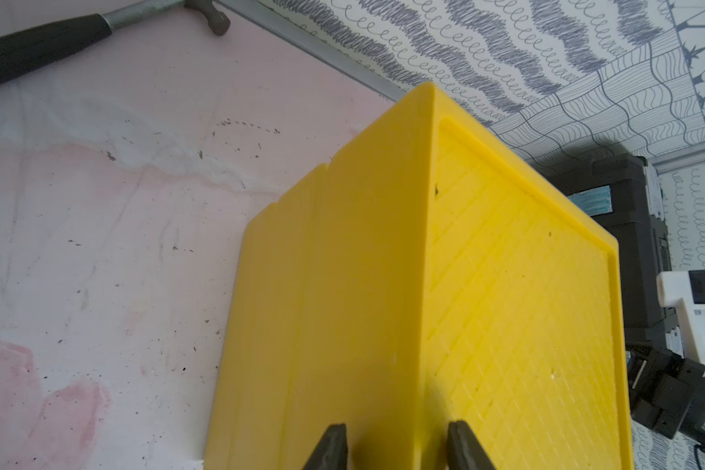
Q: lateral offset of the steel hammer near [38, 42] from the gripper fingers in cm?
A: left: 22.9 cm
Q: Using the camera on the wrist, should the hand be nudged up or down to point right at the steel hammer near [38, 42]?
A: up
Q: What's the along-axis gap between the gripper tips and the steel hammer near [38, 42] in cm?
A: 17.2 cm
